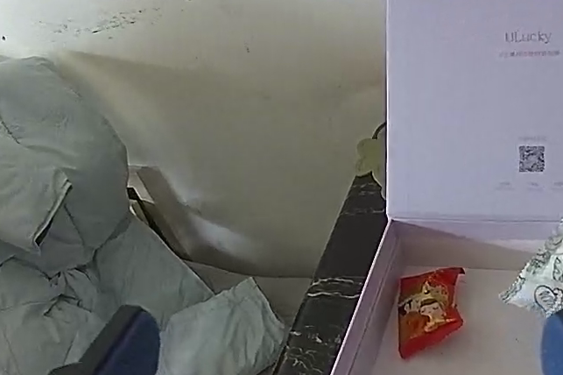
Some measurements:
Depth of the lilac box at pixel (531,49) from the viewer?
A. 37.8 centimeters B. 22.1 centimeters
A.
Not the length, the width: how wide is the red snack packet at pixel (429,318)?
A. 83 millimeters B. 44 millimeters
B.
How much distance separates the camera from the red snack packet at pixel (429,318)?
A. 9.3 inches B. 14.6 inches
B.
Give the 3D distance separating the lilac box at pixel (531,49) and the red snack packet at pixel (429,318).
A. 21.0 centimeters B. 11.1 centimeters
A.
